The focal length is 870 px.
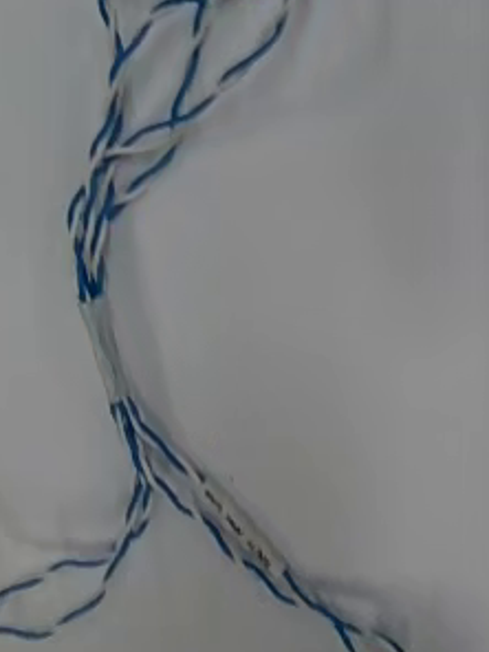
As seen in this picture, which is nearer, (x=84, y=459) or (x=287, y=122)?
(x=287, y=122)

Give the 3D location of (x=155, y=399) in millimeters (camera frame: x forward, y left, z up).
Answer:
(167, 17, -14)

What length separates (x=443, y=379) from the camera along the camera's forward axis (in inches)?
6.10

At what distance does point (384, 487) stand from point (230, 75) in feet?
0.262

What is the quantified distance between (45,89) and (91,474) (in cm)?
7.3

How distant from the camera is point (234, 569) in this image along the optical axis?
173 millimetres

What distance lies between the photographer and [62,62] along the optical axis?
0.503ft

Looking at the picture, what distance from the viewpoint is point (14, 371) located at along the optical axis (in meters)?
0.171

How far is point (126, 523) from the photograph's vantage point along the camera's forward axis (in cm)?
17.5

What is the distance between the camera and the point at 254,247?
0.155 metres

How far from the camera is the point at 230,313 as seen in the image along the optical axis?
160 mm

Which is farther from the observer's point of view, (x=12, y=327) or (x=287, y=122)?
(x=12, y=327)

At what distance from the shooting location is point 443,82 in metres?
0.142

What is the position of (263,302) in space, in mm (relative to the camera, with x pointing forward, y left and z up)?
(158, -4, 4)

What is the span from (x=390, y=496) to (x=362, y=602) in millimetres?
23

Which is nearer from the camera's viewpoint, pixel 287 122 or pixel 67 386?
pixel 287 122

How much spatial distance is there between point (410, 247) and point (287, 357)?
1.19 inches

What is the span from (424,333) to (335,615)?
0.195ft

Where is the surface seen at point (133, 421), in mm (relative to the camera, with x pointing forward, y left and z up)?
(167, 21, -18)

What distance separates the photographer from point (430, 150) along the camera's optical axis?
14.5cm
